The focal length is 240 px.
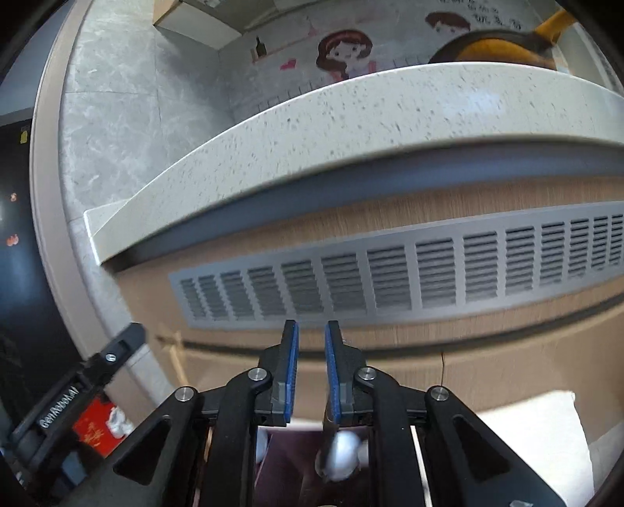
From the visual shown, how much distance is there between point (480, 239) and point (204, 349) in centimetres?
36.7

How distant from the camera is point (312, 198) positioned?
18.0cm

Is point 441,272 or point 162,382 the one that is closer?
point 441,272

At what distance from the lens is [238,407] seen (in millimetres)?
63

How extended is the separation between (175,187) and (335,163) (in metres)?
0.149

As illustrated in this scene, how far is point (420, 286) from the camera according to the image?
0.568 feet

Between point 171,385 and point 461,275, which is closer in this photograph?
point 461,275

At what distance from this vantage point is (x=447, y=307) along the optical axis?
0.170 metres

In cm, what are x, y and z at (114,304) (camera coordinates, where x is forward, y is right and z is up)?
(33.5, -36.7, -7.5)

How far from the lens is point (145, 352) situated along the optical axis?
379 millimetres

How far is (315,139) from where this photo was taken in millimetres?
139

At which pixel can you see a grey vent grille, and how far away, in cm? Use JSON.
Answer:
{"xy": [409, 273], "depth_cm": 17.3}

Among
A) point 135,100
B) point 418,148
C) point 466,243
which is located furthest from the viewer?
point 135,100

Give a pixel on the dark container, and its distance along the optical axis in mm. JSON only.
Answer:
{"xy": [288, 460], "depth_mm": 151}

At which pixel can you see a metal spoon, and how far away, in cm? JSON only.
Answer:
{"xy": [337, 456], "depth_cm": 13.3}

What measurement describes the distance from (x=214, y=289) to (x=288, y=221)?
0.120 m

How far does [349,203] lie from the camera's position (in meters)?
0.172

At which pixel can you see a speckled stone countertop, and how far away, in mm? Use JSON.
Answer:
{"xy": [350, 116], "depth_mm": 126}

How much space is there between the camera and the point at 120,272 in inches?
13.24

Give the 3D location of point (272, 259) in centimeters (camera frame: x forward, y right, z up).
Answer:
(20.9, -3.3, 0.5)

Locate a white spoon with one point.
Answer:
(261, 440)

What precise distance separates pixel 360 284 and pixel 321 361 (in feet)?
0.351
